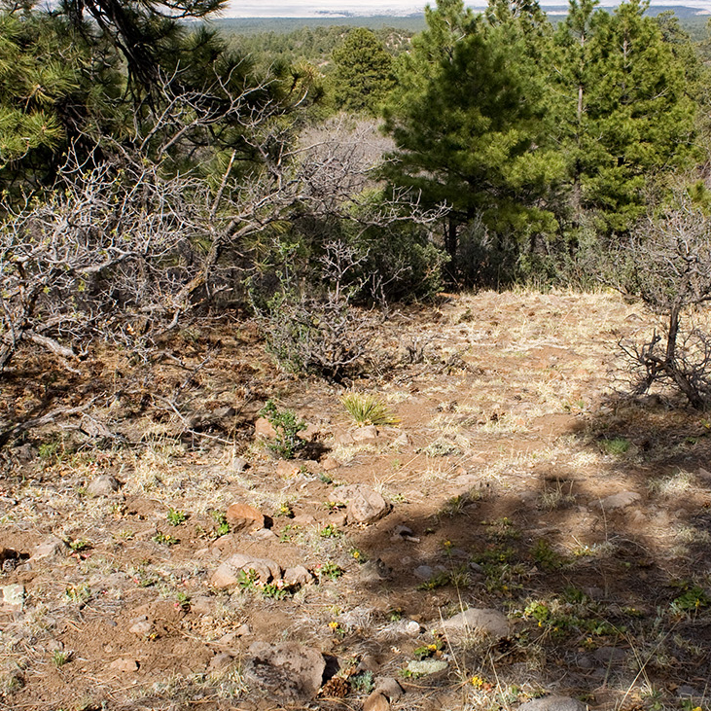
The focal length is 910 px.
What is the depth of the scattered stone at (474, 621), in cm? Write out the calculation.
Edges: (440, 622), (510, 630)
Actual size ≈ 27.0 cm
Apparent size = √((510 - 440)² + (630 - 622)²) = 70 px
Distance = focal length · actual size / apparent size = 910 · 27.0 / 70 = 351.0 cm
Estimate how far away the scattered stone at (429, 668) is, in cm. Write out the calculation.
Edges: (406, 668), (447, 664)
Actual size ≈ 14.7 cm
Apparent size = √((447 - 406)² + (668 - 664)²) = 41 px
Distance = focal length · actual size / apparent size = 910 · 14.7 / 41 = 326.3 cm
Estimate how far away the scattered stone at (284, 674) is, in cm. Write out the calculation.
Edges: (243, 670), (324, 670)
Actual size ≈ 27.5 cm
Apparent size = 324 - 243 = 81 px
Distance = focal length · actual size / apparent size = 910 · 27.5 / 81 = 309.0 cm
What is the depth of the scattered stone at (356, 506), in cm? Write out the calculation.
Edges: (339, 486), (377, 520)
Actual size ≈ 25.9 cm
Apparent size = √((377 - 339)² + (520 - 486)²) = 51 px
Distance = focal length · actual size / apparent size = 910 · 25.9 / 51 = 462.1 cm
